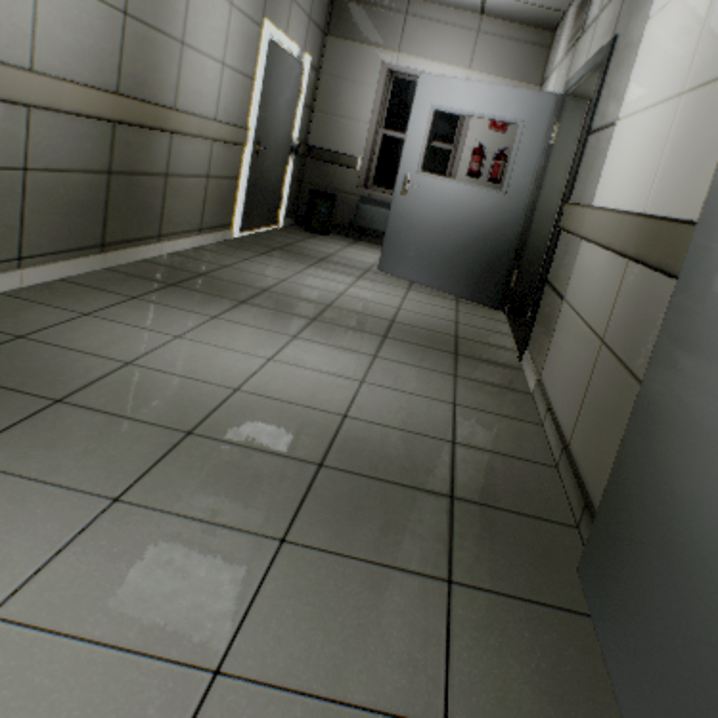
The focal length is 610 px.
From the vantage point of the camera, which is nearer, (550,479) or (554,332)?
(550,479)

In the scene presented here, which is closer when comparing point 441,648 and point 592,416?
point 441,648

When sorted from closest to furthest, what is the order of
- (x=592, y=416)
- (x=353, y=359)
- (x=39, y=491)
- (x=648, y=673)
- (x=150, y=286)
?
(x=648, y=673) < (x=39, y=491) < (x=592, y=416) < (x=353, y=359) < (x=150, y=286)

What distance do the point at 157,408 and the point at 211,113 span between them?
3811 mm

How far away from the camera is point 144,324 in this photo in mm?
3434

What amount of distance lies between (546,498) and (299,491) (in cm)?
99

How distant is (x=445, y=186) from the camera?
19.6 ft

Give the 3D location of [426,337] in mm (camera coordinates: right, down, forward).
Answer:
(505, -158, 4398)

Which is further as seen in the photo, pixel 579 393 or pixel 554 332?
pixel 554 332

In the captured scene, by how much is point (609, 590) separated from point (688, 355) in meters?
0.68

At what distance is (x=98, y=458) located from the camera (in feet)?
6.82

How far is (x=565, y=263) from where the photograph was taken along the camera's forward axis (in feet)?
11.9

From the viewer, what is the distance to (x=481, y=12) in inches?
309

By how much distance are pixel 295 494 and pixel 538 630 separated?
869mm

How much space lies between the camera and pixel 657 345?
1.68 meters

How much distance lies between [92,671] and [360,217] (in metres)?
7.98

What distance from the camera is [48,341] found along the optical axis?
116 inches

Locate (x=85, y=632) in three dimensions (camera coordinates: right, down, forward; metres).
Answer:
(-0.58, 0.59, 1.41)

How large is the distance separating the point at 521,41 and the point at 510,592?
8.10 metres

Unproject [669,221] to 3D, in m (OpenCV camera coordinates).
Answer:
(1.02, -0.45, 1.90)

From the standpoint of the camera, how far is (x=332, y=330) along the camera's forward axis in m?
4.08

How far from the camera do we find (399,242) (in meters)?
6.37

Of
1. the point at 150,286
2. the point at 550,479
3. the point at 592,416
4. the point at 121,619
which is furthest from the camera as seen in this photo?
the point at 150,286
